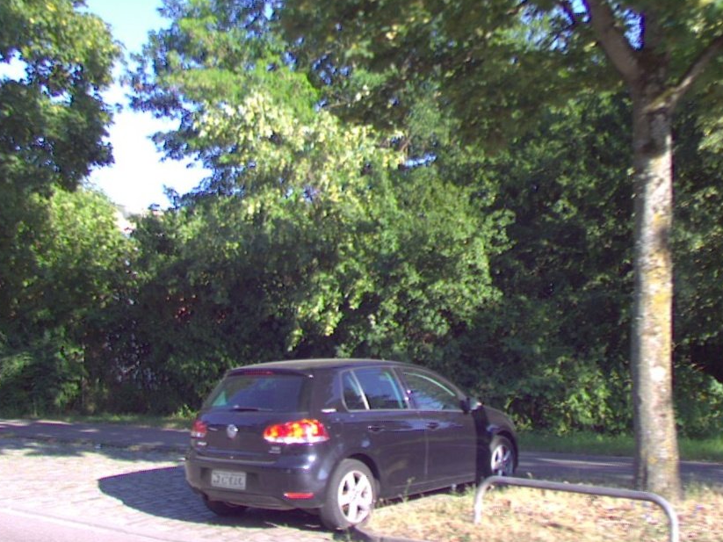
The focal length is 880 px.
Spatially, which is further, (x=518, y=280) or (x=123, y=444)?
(x=518, y=280)

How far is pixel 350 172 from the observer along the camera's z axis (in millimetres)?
17917

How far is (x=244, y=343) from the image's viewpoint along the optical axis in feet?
63.3

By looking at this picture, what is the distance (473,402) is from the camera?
29.5 ft

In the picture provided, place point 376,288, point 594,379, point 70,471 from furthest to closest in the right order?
point 376,288 > point 594,379 > point 70,471

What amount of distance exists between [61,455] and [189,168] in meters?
13.2

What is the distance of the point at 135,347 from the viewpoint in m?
24.5

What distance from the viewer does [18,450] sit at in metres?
15.3

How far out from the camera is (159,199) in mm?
30249

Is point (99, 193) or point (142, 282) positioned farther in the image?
point (99, 193)

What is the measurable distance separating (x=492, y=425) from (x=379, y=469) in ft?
6.88

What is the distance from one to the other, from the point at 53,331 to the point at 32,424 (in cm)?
287

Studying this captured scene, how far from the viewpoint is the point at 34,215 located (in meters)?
22.4

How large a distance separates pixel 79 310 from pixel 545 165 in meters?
13.1

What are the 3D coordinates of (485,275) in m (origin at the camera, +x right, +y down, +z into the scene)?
(2.34, 0.10, 16.99)

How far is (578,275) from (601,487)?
7921 mm

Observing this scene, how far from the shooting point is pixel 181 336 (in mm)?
19891

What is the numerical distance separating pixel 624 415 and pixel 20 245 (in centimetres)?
1689

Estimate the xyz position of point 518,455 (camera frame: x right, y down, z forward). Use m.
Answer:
(1.74, 2.00, 9.74)

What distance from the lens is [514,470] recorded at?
952 centimetres

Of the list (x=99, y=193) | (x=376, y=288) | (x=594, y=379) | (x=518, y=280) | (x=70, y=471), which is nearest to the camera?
(x=70, y=471)

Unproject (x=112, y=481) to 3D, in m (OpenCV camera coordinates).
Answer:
(-3.24, 2.66, 11.04)

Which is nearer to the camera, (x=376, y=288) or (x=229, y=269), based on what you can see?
(x=376, y=288)
